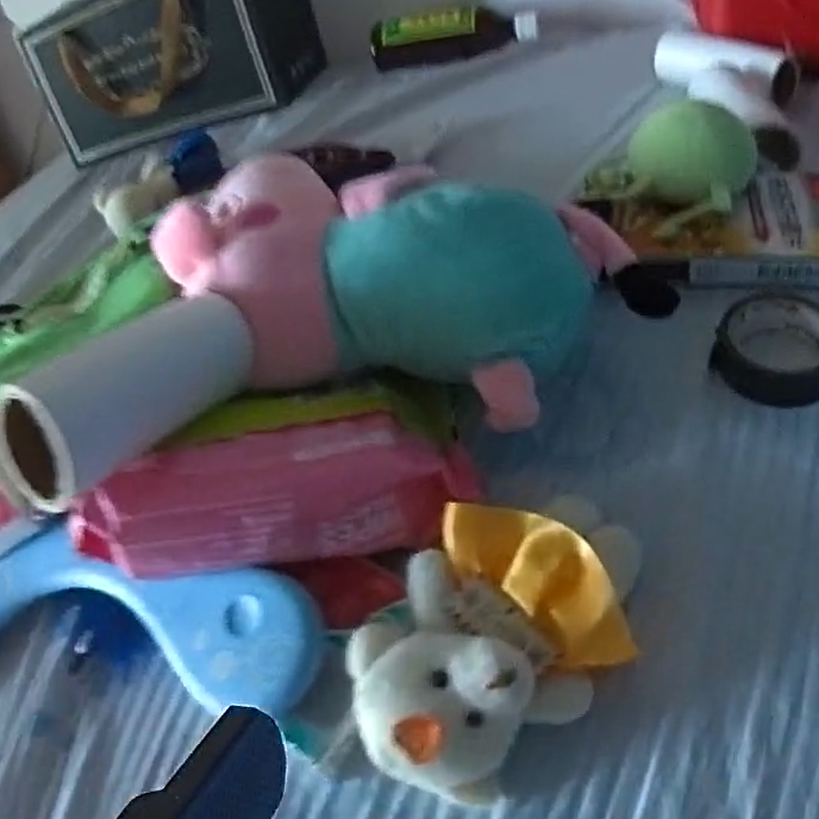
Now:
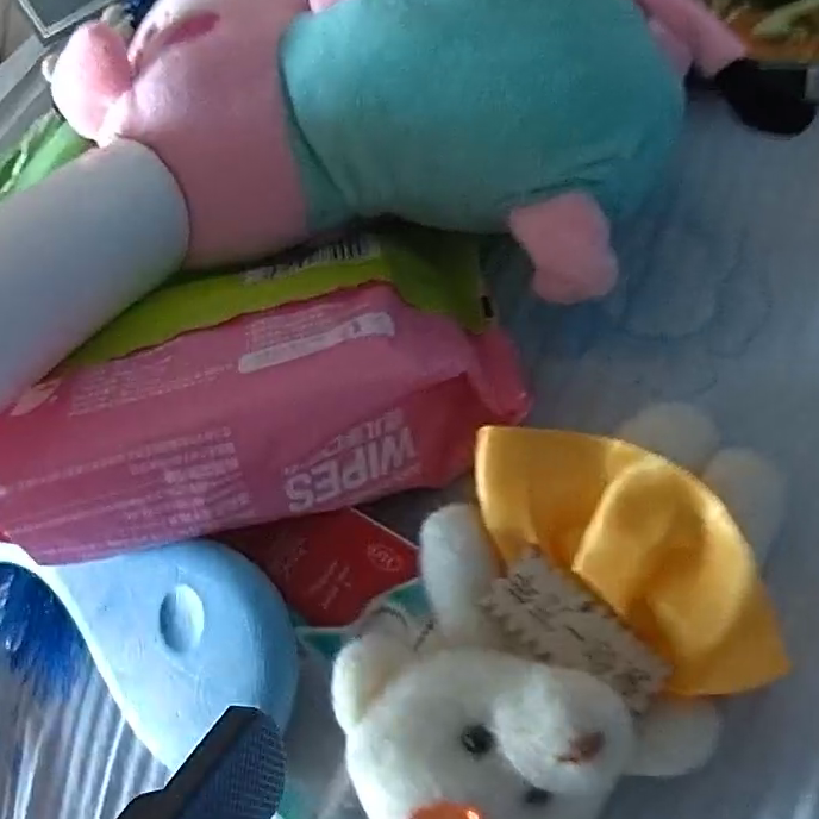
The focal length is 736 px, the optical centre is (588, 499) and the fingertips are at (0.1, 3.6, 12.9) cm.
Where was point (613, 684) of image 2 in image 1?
[524, 655]
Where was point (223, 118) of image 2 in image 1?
[284, 287]
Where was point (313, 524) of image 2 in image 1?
[335, 564]
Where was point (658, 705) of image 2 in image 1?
[552, 673]
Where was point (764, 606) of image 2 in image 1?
[619, 610]
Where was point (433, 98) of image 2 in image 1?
[426, 289]
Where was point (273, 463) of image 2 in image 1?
[313, 520]
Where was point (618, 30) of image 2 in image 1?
[550, 246]
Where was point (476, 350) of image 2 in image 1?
[447, 460]
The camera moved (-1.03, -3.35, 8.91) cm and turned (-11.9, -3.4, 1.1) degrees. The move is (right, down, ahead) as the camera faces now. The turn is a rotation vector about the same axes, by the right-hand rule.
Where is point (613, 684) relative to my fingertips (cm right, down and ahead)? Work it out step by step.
Same point in image 1: (524, 655)
Lens distortion: small
Without the rotation = (524, 655) rotated by (11.9, 3.4, -1.1) degrees = (570, 500)
Disparity in y = 500 - 684 = -184 px
Pixels from centre = 500 - 499 = 1 px
Depth = (focal length * move down - pixels from centre * move ahead) / disparity = (736 * (-3.35) - 1 * 8.91) / (-184) = (-2465.6 - 8.91) / (-184) = -2474.51 / (-184) = 13.4 cm
Right of the camera = (x - centre x) * depth / focal length = (613 - 588) * 13.4 / 736 = 0.5 cm
Down from the camera = (y - centre y) * depth / focal length = (684 - 499) * 13.4 / 736 = 3.4 cm
From the fingertips = (right, down, depth) - fingertips = (0.5, 3.4, 13.4) - (0.1, 3.6, 12.9) = (0.4, -0.2, 0.5) cm
Would closing now pinch that exact spot? maybe
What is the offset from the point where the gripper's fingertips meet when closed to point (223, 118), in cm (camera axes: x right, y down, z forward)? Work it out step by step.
Same point in image 1: (284, 287)
Lens distortion: too large to triangulate
Depth by eye: about 15.7 cm
Right of the camera: about -9.6 cm
Down from the camera: about -10.0 cm
From the fingertips = (right, down, depth) - fingertips = (-9.6, -10.0, 15.7) - (0.1, 3.6, 12.9) = (-9.7, -13.6, 2.8) cm
Would closing now pinch that exact spot? no
